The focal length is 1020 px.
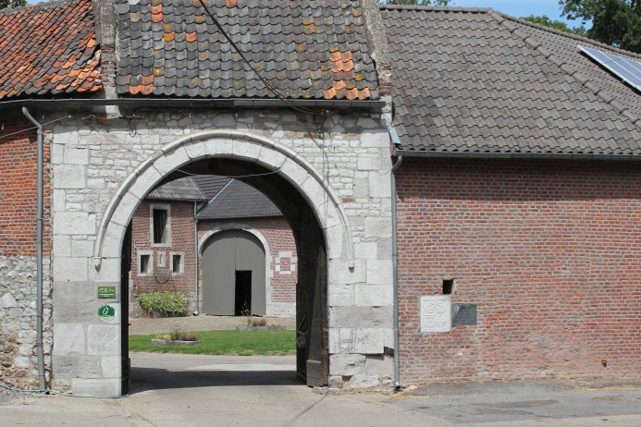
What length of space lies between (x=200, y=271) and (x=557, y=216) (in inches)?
993

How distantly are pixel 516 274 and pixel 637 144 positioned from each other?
299cm

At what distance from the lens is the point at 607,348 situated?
17102mm

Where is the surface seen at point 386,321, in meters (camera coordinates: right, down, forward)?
(1.02, 1.68, 15.96)

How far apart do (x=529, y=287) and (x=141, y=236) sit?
24.4 metres

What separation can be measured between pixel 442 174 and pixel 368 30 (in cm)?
266

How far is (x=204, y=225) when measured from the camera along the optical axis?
4086 cm

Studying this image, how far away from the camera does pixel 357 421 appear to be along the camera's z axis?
43.5 feet

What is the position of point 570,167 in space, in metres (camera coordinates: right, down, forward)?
(4.15, -0.77, 17.11)

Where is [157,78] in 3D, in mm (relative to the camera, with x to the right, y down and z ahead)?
(-2507, -2087, 15506)

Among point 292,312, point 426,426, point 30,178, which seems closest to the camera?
point 426,426

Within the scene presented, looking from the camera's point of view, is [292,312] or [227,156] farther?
[292,312]

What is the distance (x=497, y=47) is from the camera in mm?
19120

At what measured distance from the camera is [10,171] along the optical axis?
50.6 ft

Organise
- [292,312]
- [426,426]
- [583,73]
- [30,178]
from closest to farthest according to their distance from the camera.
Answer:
[426,426], [30,178], [583,73], [292,312]

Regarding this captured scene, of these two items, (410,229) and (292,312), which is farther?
(292,312)

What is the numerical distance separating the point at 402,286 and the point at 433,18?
6123 mm

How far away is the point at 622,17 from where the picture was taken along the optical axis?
45.1 m

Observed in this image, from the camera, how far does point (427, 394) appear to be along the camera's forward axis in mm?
15582

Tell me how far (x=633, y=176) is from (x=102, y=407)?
9496mm

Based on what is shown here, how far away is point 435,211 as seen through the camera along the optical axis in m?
16.5

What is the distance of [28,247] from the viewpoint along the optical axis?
15.2m

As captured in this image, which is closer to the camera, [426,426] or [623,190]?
[426,426]
